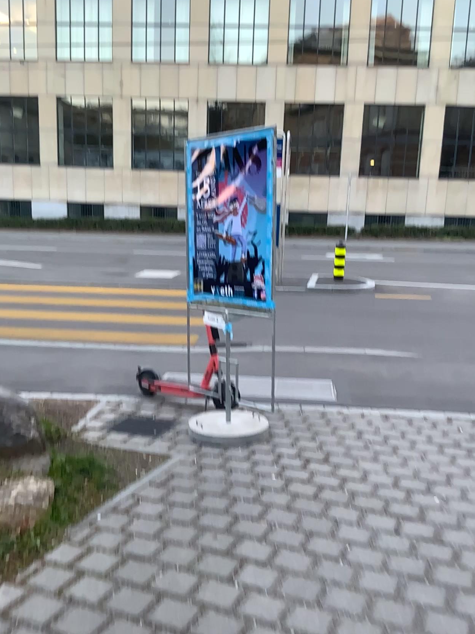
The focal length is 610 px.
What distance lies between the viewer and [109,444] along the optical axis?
13.8ft

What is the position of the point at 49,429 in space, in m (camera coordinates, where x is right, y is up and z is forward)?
(-1.15, -0.69, 3.74)

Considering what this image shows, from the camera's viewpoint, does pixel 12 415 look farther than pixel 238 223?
No

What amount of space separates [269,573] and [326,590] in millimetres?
262

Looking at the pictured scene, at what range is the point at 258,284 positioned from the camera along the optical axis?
14.3 feet

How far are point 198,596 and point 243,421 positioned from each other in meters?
2.24

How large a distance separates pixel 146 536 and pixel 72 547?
1.16ft

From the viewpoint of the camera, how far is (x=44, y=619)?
2.34 m

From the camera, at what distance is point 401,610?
2.47 m

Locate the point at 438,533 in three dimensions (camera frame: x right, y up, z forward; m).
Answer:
(1.03, -1.11, 3.13)

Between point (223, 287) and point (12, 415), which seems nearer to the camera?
point (12, 415)

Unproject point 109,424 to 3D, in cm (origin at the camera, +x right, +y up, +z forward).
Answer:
(-95, -80, 456)

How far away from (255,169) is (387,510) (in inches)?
93.8

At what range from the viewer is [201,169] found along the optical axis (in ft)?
15.2

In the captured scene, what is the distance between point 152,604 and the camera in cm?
245

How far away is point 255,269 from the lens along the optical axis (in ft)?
14.3

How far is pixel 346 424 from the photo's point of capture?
4955mm

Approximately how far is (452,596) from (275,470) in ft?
4.88

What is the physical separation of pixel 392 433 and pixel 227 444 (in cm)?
136

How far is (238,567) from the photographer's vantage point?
274 centimetres
